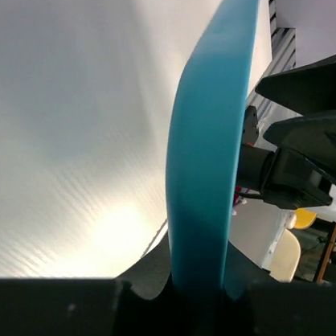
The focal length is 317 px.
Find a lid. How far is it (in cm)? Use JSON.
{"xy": [208, 149], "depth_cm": 6.1}
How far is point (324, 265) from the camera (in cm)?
278.0
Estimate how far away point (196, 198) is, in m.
0.063
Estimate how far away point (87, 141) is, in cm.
24.9
